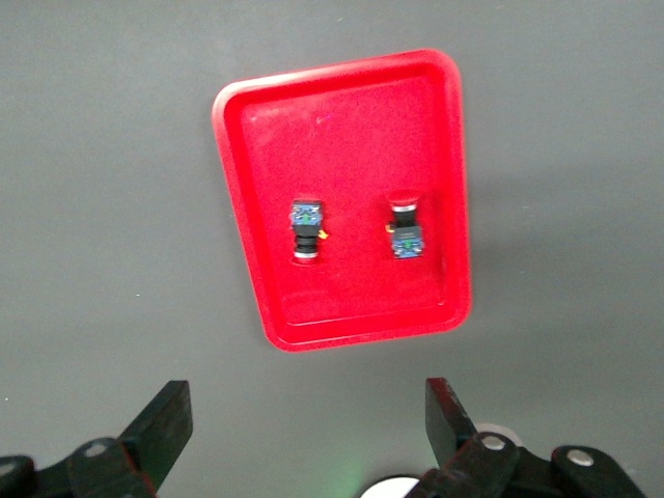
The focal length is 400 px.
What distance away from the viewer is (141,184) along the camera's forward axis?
0.479 meters

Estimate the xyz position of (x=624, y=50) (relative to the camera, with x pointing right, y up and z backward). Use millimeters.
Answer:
(314, 221, -433)

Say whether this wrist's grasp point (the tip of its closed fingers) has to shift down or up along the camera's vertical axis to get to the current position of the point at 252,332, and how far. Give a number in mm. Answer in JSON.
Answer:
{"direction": "down", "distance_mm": 46}

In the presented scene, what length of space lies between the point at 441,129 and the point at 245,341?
0.371 m

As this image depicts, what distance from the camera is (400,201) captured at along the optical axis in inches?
18.00

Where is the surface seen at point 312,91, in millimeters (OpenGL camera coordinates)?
(-25, 179, -444)

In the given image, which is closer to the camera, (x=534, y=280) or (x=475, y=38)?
(x=475, y=38)

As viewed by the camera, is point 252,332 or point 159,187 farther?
point 252,332

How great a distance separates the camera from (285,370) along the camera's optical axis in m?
0.570

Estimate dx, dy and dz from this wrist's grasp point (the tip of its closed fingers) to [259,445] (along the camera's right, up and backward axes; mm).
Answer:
(-106, -234, -452)

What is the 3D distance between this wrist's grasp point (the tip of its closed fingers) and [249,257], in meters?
0.341

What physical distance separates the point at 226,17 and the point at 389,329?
40.8 cm

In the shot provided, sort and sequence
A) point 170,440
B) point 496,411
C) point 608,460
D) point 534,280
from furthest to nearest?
point 496,411 > point 534,280 > point 170,440 > point 608,460

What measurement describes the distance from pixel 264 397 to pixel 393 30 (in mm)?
505

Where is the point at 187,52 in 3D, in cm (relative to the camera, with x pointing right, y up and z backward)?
(-16.0, 21.7, -43.1)

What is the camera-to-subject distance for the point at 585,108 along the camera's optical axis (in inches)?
17.84

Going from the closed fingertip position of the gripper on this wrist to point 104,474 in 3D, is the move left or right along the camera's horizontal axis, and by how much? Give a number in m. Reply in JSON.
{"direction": "left", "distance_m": 0.043}

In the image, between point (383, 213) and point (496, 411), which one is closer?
point (383, 213)

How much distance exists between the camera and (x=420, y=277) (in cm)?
52.3

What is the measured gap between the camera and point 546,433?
2.002 feet

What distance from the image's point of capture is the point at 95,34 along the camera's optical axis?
1.395 feet

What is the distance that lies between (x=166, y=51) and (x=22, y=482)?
0.446 meters

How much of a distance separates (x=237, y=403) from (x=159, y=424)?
501mm

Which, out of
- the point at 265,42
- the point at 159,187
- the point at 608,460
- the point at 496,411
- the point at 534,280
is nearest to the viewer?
the point at 608,460

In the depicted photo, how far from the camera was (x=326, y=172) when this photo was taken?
1.567 ft

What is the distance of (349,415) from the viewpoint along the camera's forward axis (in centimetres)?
59.7

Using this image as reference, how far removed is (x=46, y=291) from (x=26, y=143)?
18.9 cm
